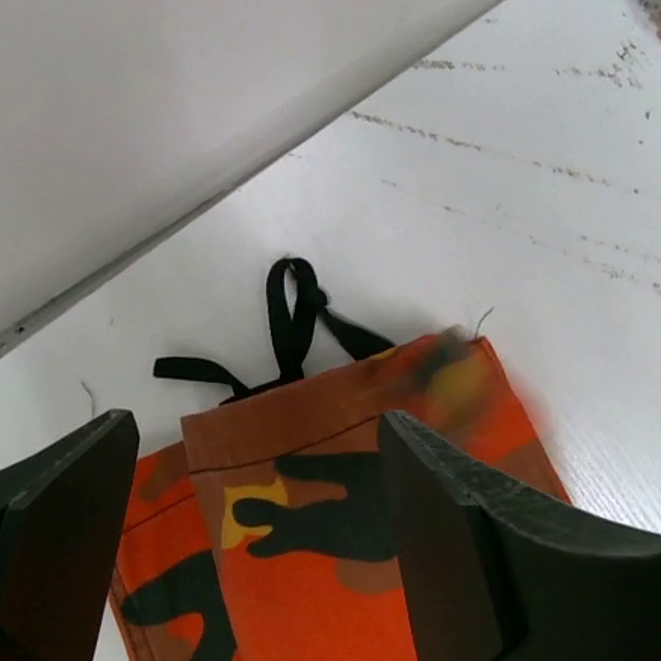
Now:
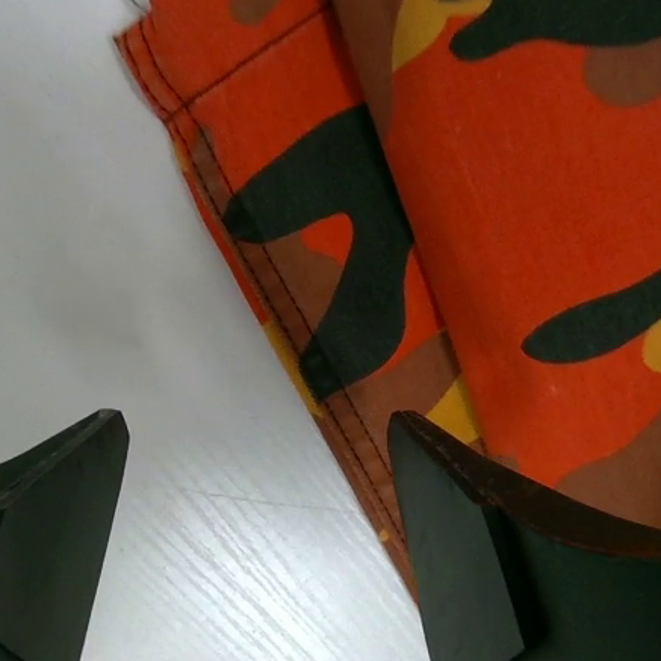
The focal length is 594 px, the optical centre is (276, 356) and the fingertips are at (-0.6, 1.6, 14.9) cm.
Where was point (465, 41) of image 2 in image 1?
[255, 548]
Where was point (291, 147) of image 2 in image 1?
[168, 570]
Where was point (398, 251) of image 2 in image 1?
[229, 648]
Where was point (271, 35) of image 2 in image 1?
[160, 507]
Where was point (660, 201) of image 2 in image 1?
[389, 656]
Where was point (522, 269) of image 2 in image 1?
out of view
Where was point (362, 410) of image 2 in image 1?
out of view
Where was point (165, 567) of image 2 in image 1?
out of view
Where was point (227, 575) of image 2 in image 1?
out of view
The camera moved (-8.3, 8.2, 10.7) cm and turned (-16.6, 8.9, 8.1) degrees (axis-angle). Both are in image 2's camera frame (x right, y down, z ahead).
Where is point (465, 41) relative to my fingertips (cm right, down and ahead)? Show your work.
Same point in image 1: (255, 548)
Lens distortion: small
Without the rotation = (255, 548) rotated by (16.6, -8.9, -8.1) degrees = (179, 379)
Shift in y = 379 - 41 = 338 px
Pixels from centre = 379 - 356 = 23 px
Depth = (focal length * move down - pixels from centre * move ahead) / shift = (594 * 8.2 - 23 * 10.7) / 338 = (4870.8 - 246.1) / 338 = 4624.7 / 338 = 13.7 cm
Right of the camera = (x - centre x) * depth / focal length = (465 - 276) * 13.7 / 594 = 4.4 cm
Down from the camera = (y - centre y) * depth / focal length = (41 - 356) * 13.7 / 594 = -7.3 cm
Offset = (right, down, depth) - fingertips = (4.4, -7.3, 13.7) - (-0.6, 1.6, 14.9) = (5.0, -8.9, -1.2) cm
Between the fingers? no
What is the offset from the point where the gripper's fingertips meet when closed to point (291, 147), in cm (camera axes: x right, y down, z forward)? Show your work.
Same point in image 1: (168, 570)
Lens distortion: small
Without the rotation = (168, 570) rotated by (16.6, -8.9, -8.1) degrees = (98, 413)
Shift in y = 413 - 147 = 266 px
Pixels from centre = 413 - 356 = 57 px
Depth = (focal length * move down - pixels from centre * move ahead) / shift = (594 * 8.2 - 57 * 10.7) / 266 = (4870.8 - 609.9) / 266 = 4260.9 / 266 = 16.0 cm
Right of the camera = (x - centre x) * depth / focal length = (291 - 276) * 16.0 / 594 = 0.4 cm
Down from the camera = (y - centre y) * depth / focal length = (147 - 356) * 16.0 / 594 = -5.6 cm
Offset = (right, down, depth) - fingertips = (0.4, -5.6, 16.0) - (-0.6, 1.6, 14.9) = (1.0, -7.2, 1.1) cm
Between the fingers? no
